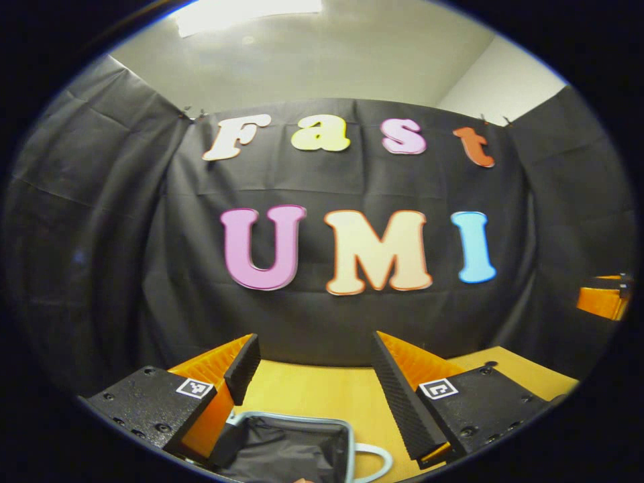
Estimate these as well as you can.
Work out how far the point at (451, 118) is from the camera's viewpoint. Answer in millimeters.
Somewhere near 666 millimeters.
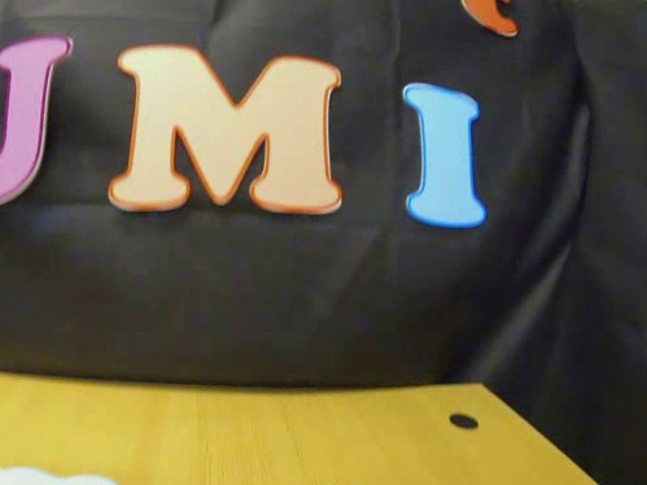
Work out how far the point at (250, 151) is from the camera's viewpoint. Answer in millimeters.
Somewhere near 607 millimeters.
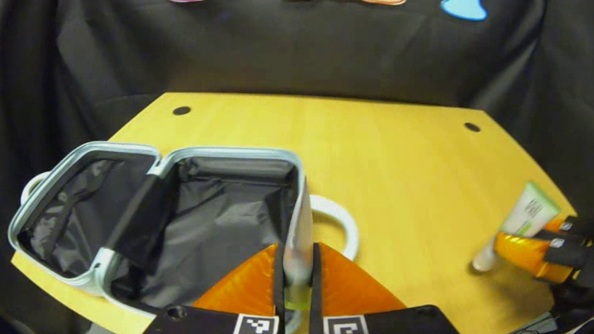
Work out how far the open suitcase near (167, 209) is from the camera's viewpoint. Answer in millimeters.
Somewhere near 344 millimeters.
